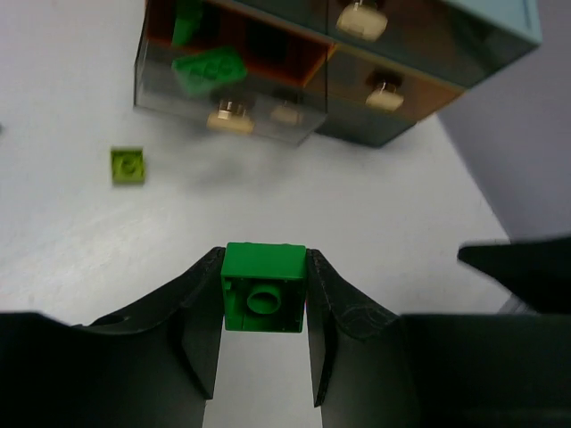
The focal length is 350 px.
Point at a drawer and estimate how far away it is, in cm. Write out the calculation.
Location: (457, 40)
Endpoints: (343, 43), (538, 43)
Size in pixels = 538 - 343 = 195 px
Real size ≈ 17.1 cm
Depth = focal length · real size / size in pixels = 350 · 17.1 / 195 = 30.7 cm
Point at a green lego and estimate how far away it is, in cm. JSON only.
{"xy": [262, 274], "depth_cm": 12.8}
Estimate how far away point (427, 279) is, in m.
0.494
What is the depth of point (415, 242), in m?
0.502
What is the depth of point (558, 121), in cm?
50.5
